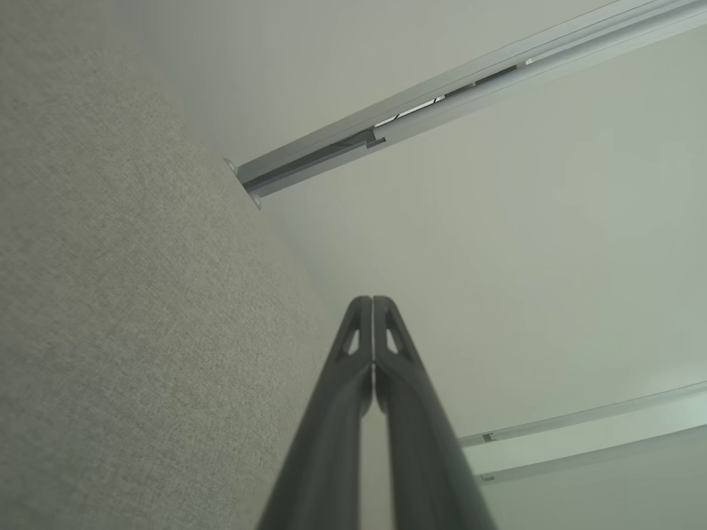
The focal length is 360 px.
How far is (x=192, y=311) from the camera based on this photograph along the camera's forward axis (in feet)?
0.763

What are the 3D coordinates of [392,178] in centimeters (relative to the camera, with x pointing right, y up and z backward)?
(6.8, 15.2, -63.4)

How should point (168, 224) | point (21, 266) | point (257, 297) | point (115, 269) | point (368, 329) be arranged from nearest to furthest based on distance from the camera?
point (368, 329)
point (21, 266)
point (115, 269)
point (168, 224)
point (257, 297)

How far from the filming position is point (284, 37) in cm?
50.3

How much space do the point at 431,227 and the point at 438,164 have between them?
0.401 ft

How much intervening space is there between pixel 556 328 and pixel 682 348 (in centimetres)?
32.9

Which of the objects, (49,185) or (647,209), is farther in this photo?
(647,209)

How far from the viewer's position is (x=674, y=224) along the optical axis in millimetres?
631

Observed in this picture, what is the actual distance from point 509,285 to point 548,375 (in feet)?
1.079

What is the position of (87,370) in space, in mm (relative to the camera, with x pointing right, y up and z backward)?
(-115, -46, -162)

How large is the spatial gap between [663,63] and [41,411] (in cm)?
75.9

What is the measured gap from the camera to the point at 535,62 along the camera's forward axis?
49.6cm

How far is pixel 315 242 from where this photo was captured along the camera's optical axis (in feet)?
2.376

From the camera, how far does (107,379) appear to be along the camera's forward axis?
0.169m

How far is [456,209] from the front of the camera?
2.154 ft

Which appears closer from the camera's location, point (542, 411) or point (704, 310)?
point (704, 310)

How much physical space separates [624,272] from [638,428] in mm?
588

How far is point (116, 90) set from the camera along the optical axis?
23.6 cm

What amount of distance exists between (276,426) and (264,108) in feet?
1.558

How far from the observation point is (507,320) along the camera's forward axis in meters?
0.800

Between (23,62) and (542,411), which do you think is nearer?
(23,62)

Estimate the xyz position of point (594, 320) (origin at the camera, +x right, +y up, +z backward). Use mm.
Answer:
(541, -126, -782)

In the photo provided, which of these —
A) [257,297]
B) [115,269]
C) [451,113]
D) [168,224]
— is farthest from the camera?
[451,113]
